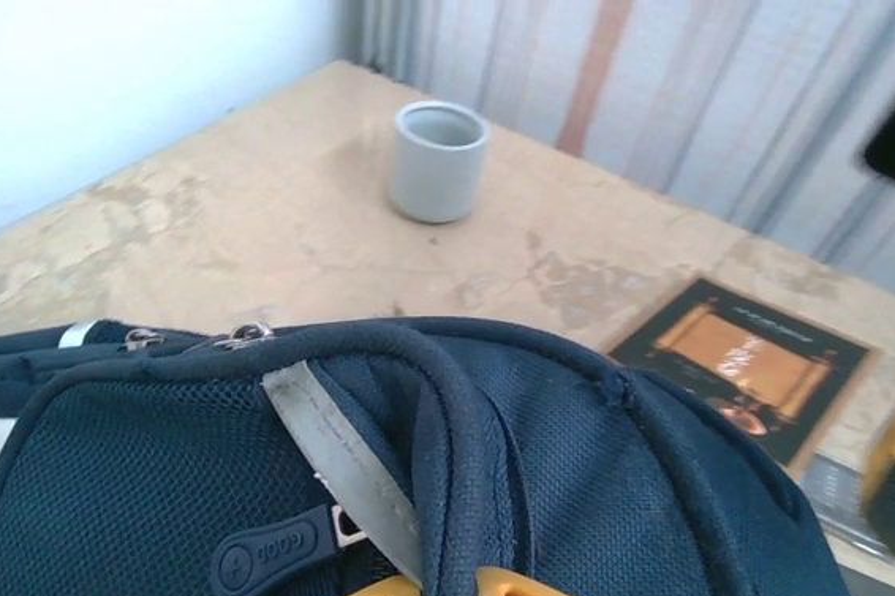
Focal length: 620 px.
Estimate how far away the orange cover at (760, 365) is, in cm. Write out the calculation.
True size ≈ 13.1 cm
Opposite edges: (668, 305), (827, 409)
Size in the image = √((827 - 668)² + (409 - 305)²) = 190 px
Distance = focal length · true size / size in the image = 620 · 13.1 / 190 = 42.7 cm
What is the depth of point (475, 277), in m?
0.487
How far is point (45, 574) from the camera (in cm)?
10.8
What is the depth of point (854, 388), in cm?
41.5
